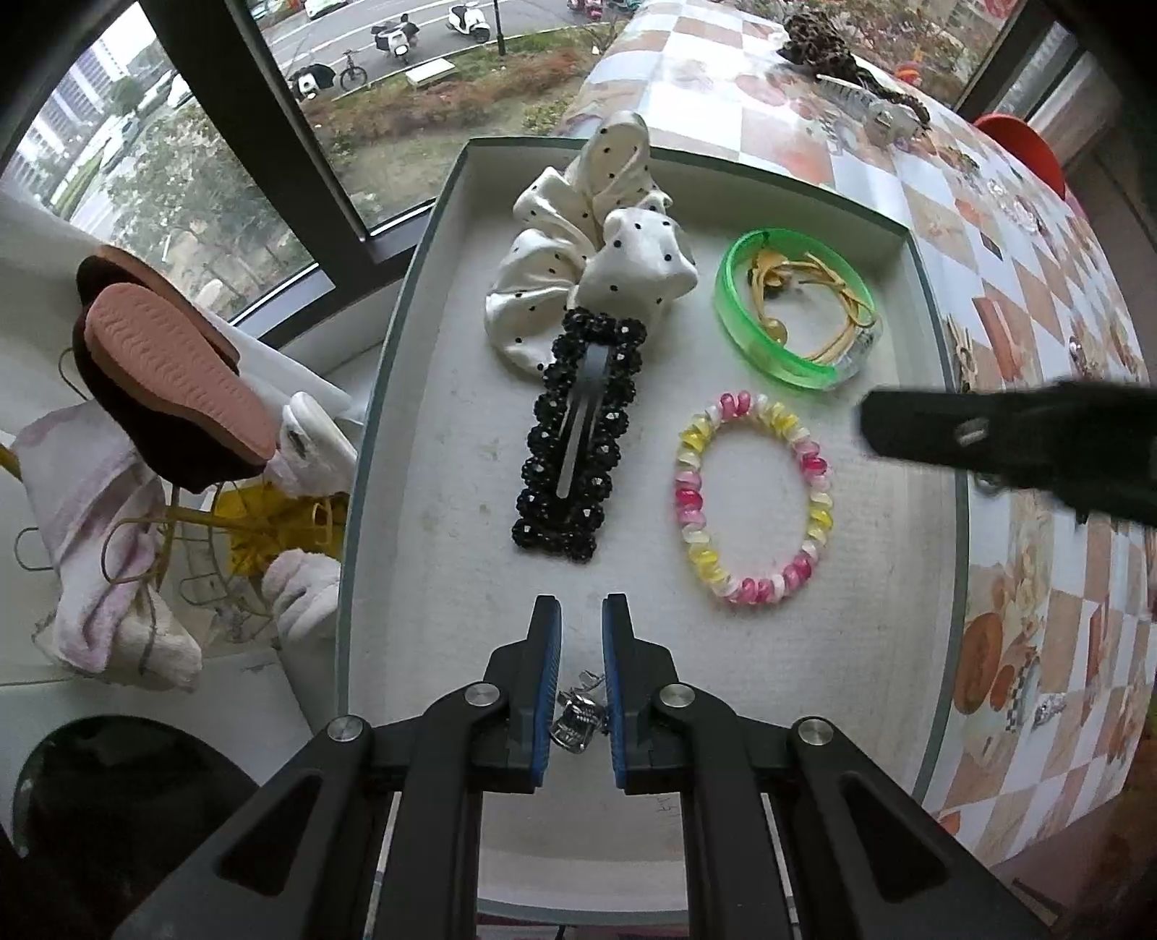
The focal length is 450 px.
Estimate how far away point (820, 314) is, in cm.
16.7
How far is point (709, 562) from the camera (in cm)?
14.0
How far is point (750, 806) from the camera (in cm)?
5.0
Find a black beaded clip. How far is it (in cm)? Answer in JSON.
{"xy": [580, 413], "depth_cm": 13.8}
